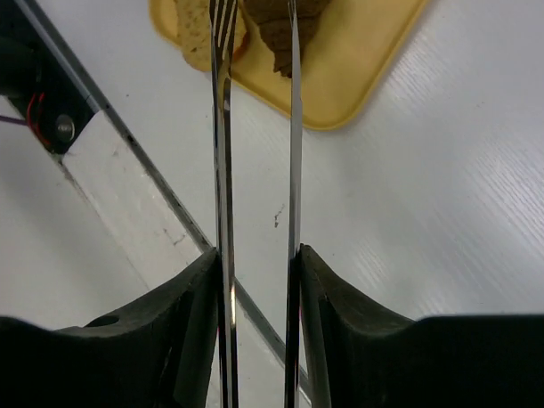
**Question:** is the slice at (196,26) behind the metal rail at (148,167) depth-wise
Yes or no?
**Answer:** no

**Question:** Please tell me the depth of point (529,291) as seen from the camera. Answer in centimeters. A rough figure will do. Leave out the unit.
**Answer:** 24

**Question:** How far away from the viewer does the croissant at (276,16) sit? Answer in centimeters. A rough figure will do. Leave out the unit.
**Answer:** 26

**Question:** Checking: how far is point (291,196) from my camera right now? Answer in centimeters. A rough figure will do. Leave out the unit.
**Answer:** 30

